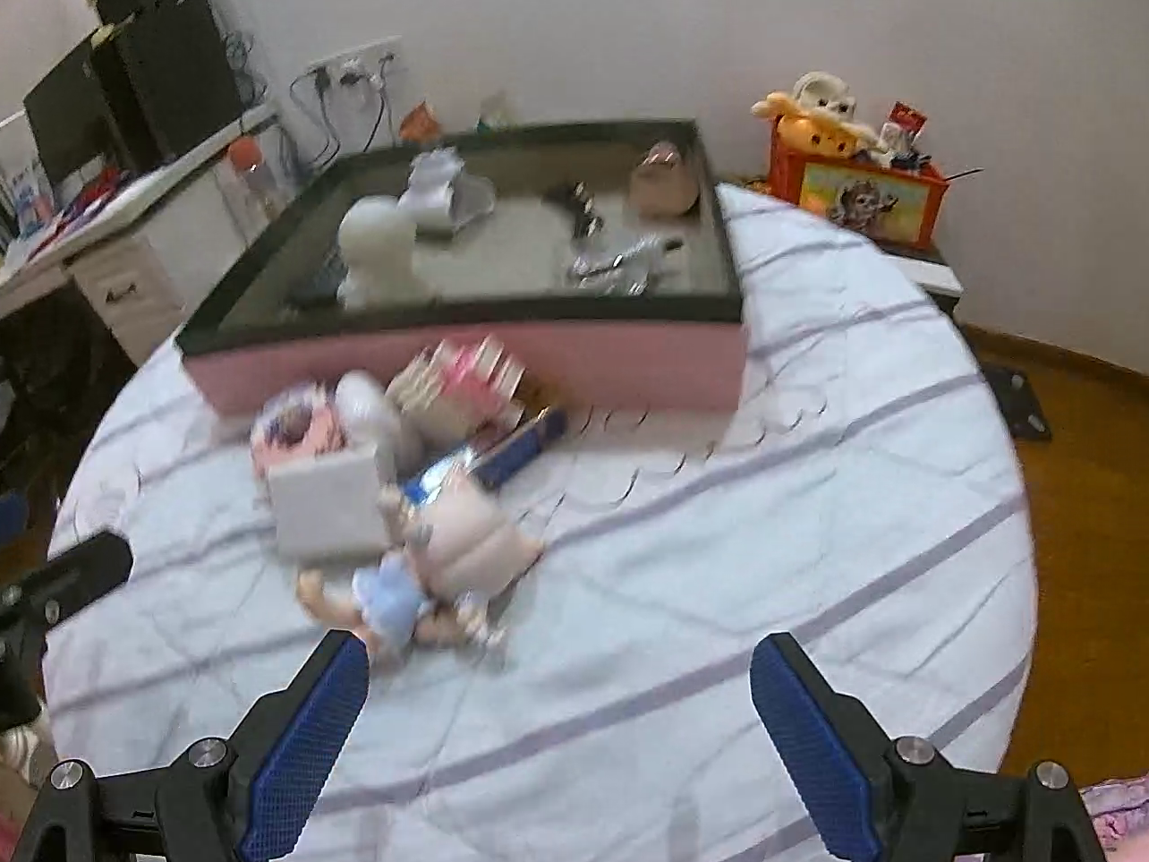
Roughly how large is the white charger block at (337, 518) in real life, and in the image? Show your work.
Real size ≈ 4.0 cm
Edge pixels: (326, 453), (344, 557)
Size in pixels = √((344 - 326)² + (557 - 453)²) = 106 px
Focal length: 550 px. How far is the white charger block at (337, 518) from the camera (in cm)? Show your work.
Distance = focal length × real size / size in pixels = 550 × 4.0 / 106 = 20.8 cm
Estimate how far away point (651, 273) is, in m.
0.282
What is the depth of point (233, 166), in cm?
88.3
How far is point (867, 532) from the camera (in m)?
0.187
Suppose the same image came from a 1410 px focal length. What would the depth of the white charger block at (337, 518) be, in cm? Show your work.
Distance = focal length × real size / size in pixels = 1410 × 4.0 / 106 = 53.2 cm
